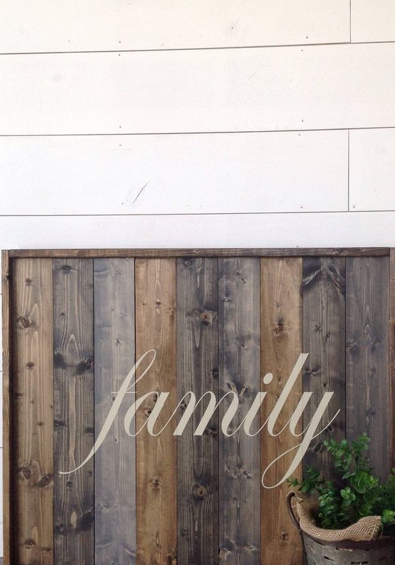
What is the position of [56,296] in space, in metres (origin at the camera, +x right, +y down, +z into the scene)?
(-0.36, 0.04, 1.53)

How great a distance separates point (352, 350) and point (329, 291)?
0.16 meters

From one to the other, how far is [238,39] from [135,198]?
1.56 ft

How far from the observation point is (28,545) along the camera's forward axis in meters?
1.54

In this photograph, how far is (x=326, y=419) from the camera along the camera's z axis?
1457mm

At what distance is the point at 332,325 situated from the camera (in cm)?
145

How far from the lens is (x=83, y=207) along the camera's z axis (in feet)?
5.15

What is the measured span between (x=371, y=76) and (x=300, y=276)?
0.53m

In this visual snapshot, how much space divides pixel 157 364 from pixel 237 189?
49cm

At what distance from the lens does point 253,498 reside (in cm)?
147

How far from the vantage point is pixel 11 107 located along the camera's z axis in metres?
1.58

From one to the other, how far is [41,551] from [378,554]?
835 mm

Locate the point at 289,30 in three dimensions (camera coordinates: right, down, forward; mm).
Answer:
(231, -630, 1495)

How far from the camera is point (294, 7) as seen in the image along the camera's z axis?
58.7 inches

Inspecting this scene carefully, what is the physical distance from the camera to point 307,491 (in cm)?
136

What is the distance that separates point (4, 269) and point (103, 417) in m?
0.45

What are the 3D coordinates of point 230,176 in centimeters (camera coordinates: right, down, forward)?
(9, -27, 153)

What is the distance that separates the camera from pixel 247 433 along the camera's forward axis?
58.0 inches
